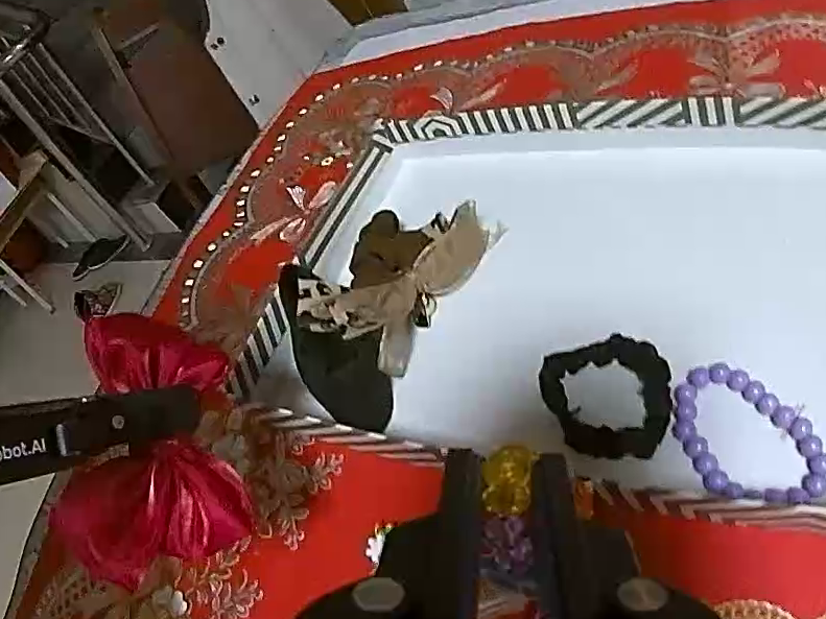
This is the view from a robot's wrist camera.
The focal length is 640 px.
Prompt: If the image is turned a quarter turn counterclockwise, does the black scrunchie seen at (603, 442) end up higher or lower than the adjoining red bow seen at (172, 498)?
Response: Higher.

Prompt: If the robot turned its wrist camera as little as possible so that the white tray seen at (712, 230) ended up dead centre, would it turn left or right?
Response: Right.

Prompt: If the image were rotated 90 degrees clockwise, would the black scrunchie seen at (603, 442) be below or above the adjoining red bow seen at (172, 498)?
Response: Below.

